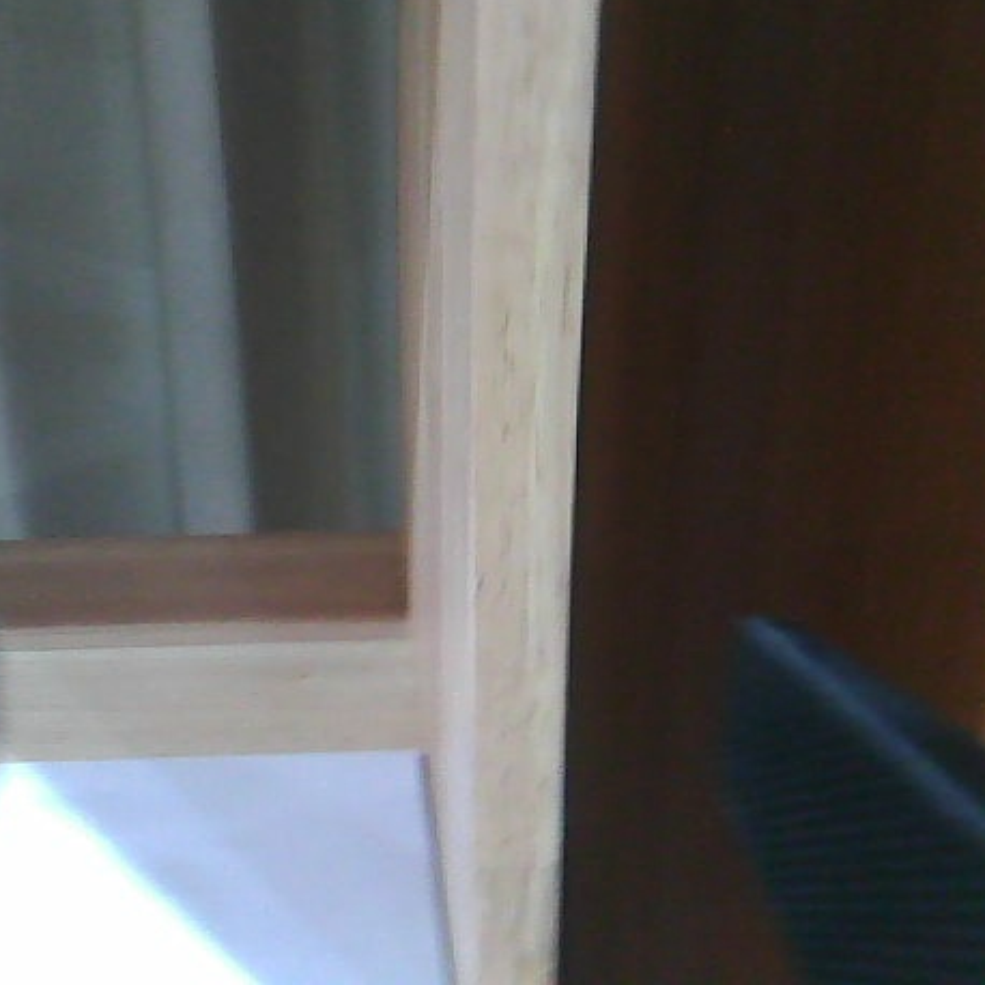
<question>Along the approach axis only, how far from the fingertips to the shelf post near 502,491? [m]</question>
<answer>0.042</answer>
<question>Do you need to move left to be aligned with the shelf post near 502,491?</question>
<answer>no</answer>
